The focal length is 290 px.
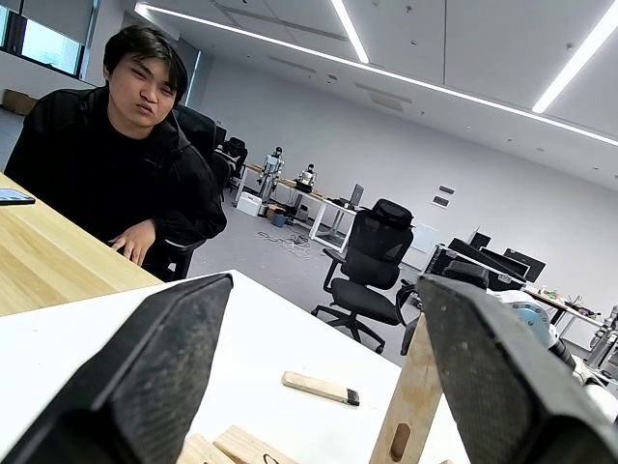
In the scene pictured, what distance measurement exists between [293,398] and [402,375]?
250 millimetres

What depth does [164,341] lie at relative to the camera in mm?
60

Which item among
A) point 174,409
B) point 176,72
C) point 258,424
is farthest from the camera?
point 176,72

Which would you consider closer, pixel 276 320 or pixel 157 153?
pixel 276 320

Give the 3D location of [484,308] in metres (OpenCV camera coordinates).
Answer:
(0.038, 0.012, 0.067)

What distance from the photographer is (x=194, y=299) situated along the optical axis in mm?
74

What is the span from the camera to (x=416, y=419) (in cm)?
23.7

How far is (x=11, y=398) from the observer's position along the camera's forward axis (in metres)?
0.286

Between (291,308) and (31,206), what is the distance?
2.203 ft

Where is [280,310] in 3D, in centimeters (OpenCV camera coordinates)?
(-8.8, 13.2, 68.1)

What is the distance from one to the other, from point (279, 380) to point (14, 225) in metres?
0.623

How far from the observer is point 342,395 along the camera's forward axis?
1.577ft

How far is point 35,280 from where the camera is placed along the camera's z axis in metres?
0.470

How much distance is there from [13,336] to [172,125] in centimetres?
74.4

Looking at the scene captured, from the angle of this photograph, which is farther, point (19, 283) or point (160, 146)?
point (160, 146)

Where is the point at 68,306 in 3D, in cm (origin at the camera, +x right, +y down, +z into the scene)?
(-36.8, 7.7, 42.9)

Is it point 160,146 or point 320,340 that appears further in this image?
point 160,146

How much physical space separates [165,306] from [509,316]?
0.077 m

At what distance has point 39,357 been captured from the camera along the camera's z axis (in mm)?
340

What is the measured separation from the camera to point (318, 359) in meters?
0.560

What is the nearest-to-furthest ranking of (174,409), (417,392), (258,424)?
1. (174,409)
2. (417,392)
3. (258,424)

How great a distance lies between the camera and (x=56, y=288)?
0.474m

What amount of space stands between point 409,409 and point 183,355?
0.230 m
